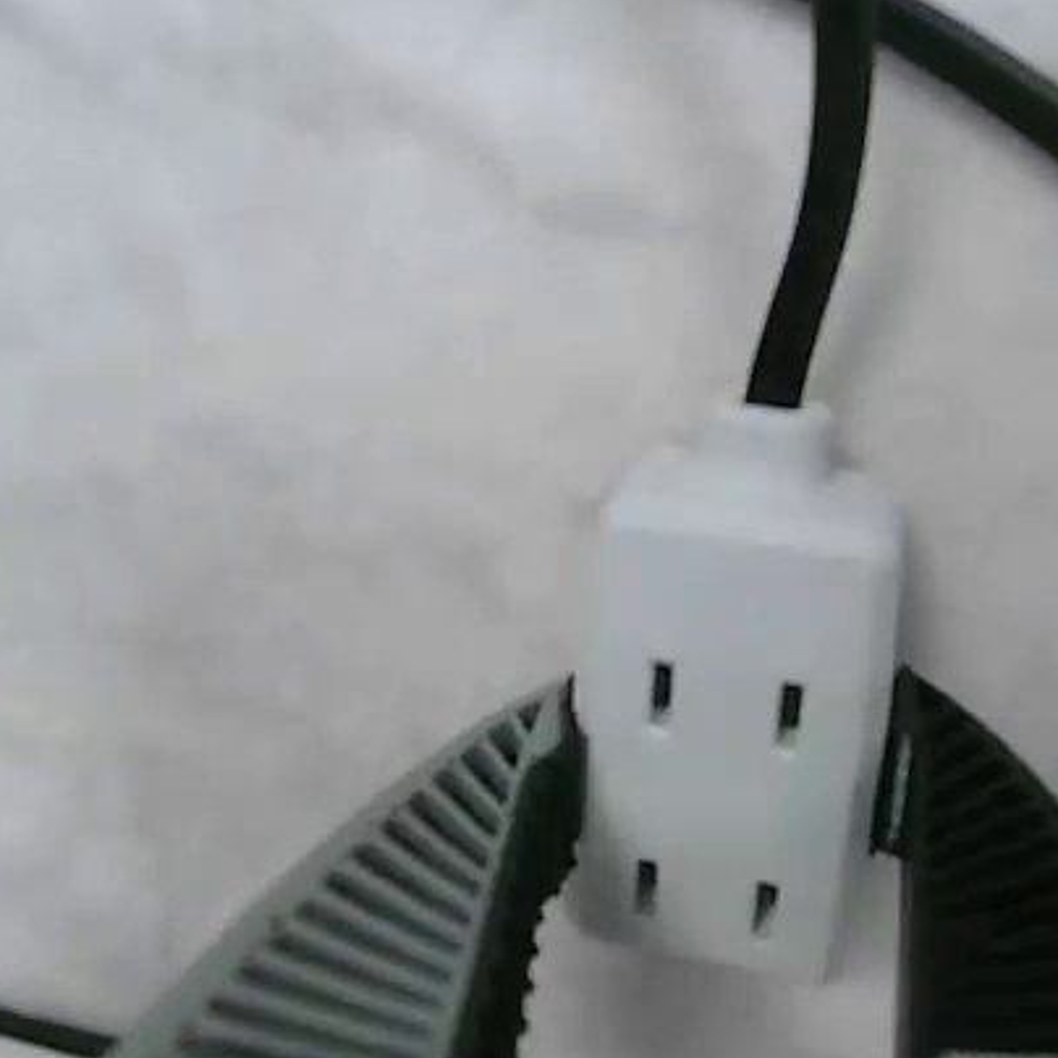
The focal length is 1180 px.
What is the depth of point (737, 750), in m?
0.109
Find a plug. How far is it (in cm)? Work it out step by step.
Pixel: (745, 627)
Edge pixels: (695, 957), (774, 410)
Size in pixels = √((774 − 695)² + (957 − 410)²) = 553 px
Real size ≈ 5.4 cm
Distance from the camera = focal length × real size ÷ size in pixels = 1180 × 5.4 ÷ 553 = 11.5 cm
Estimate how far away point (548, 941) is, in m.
0.148
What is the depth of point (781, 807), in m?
0.110
